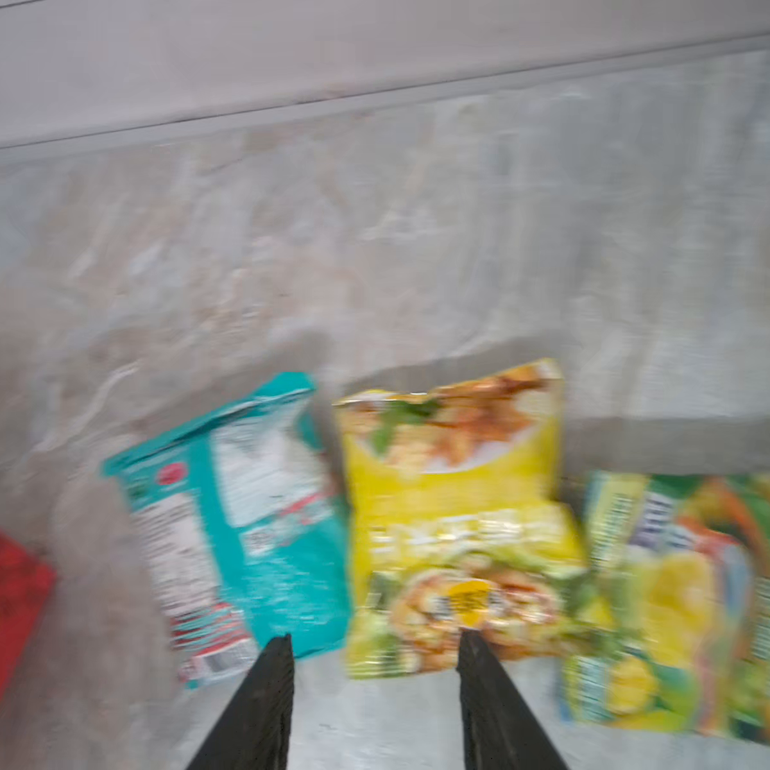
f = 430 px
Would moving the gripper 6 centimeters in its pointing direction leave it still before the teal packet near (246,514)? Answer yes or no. Yes.
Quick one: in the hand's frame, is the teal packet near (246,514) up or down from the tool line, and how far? Shift 6.8 centimeters down.
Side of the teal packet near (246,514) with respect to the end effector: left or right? From what I can see, left.
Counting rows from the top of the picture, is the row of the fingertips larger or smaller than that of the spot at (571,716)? The row number is smaller for the fingertips.
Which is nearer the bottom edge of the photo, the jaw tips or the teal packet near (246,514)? The jaw tips are nearer the bottom of the photo than the teal packet near (246,514).
